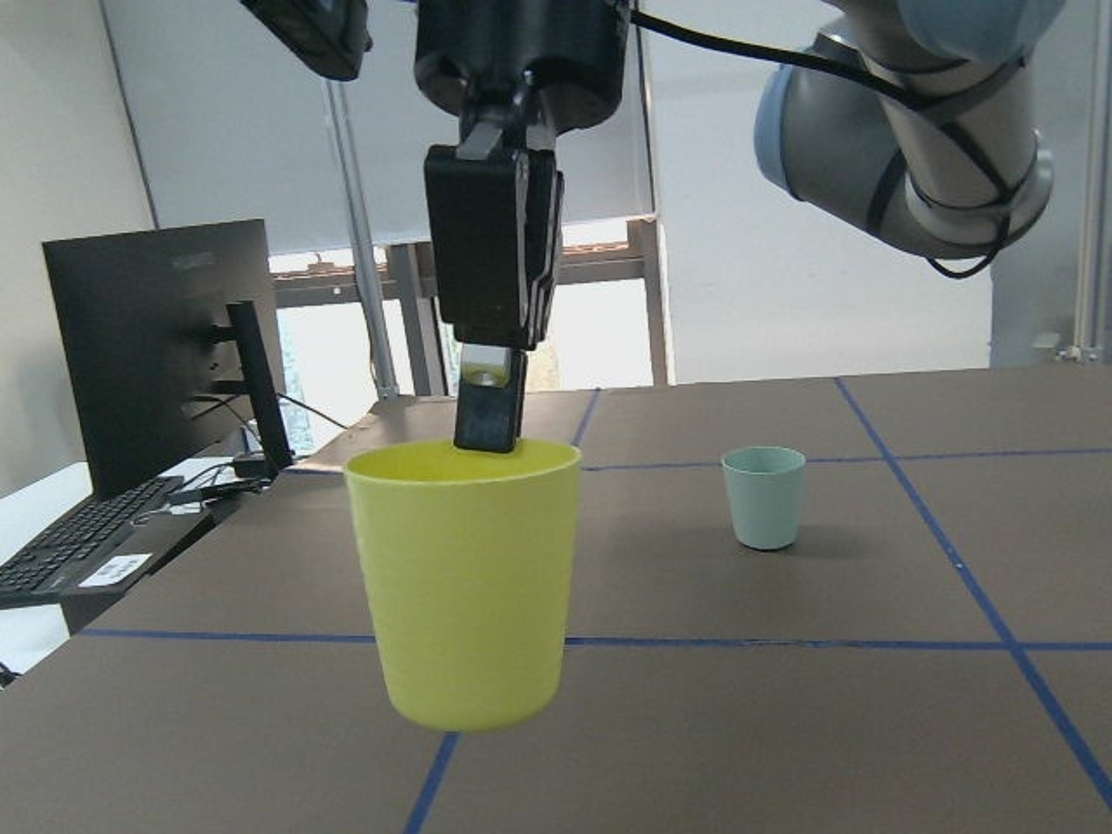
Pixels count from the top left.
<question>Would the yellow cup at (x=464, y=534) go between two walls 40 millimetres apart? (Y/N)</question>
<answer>N</answer>
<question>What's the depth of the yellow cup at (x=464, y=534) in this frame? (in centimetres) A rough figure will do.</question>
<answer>That's 27 centimetres.</answer>
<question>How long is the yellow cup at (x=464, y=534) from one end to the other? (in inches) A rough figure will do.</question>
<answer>4 inches or so.</answer>
